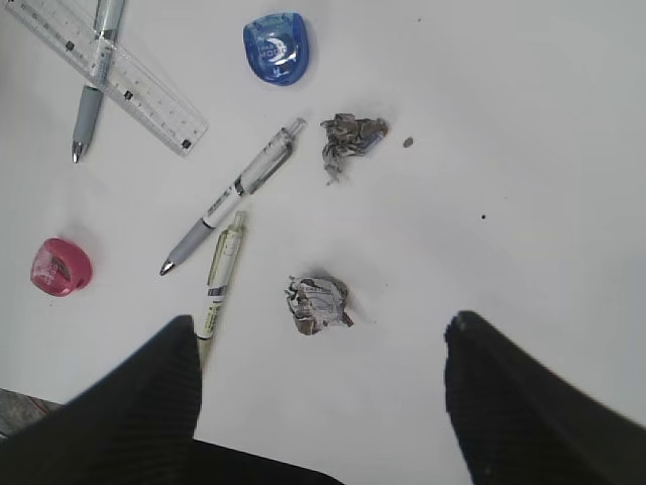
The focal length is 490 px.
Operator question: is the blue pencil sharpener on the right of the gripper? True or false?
False
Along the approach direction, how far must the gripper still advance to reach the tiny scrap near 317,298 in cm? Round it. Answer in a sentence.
Along the tool axis, the tiny scrap near 317,298 sits beyond the tool tip by 16 centimeters.
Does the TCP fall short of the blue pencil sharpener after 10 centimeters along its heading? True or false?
True
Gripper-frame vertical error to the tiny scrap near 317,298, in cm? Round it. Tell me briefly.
It's 10 centimeters down.
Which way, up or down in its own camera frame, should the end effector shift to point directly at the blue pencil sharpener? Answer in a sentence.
To aim directly at the blue pencil sharpener, the end effector must shift, in its own camera frame, up.
